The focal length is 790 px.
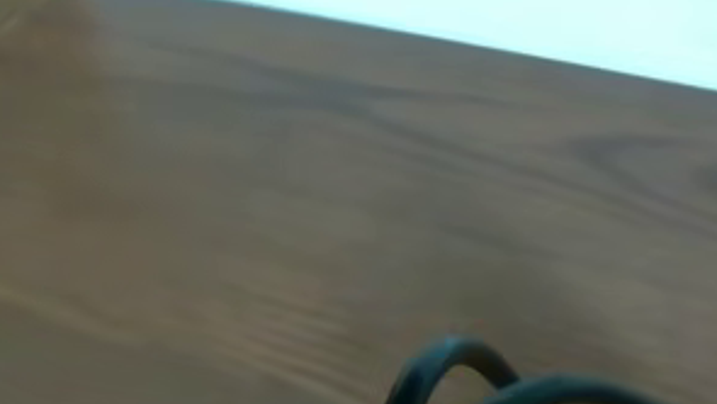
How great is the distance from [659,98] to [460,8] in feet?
0.567

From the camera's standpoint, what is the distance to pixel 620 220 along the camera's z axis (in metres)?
0.528

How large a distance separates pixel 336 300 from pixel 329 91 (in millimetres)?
207

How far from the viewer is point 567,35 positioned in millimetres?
631

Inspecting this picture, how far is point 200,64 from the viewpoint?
67.0 cm

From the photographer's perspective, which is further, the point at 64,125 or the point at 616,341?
the point at 64,125

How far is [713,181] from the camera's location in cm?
54.7

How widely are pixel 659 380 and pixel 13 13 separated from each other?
0.623 metres

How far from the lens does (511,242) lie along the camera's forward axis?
0.519 meters

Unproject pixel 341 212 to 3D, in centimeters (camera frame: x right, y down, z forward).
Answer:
(-1.1, 0.8, 54.4)

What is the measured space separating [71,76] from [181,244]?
22.4 centimetres

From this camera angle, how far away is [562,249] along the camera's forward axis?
20.15 inches

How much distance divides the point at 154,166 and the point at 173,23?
0.184 meters

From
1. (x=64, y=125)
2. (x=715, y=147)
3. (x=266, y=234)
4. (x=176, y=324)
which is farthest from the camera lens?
(x=64, y=125)

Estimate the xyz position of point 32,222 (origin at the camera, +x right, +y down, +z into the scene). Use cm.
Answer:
(-22.6, 1.5, 55.3)

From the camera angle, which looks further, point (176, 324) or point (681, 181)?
point (681, 181)

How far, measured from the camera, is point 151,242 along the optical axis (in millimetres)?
534

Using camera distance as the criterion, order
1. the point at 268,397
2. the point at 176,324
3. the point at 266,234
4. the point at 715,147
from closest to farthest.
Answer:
the point at 268,397, the point at 176,324, the point at 266,234, the point at 715,147

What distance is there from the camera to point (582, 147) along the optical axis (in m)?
0.577

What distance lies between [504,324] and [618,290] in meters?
0.078

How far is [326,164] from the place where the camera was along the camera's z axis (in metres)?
0.578

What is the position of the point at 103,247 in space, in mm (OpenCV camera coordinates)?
(-171, 31, 533)
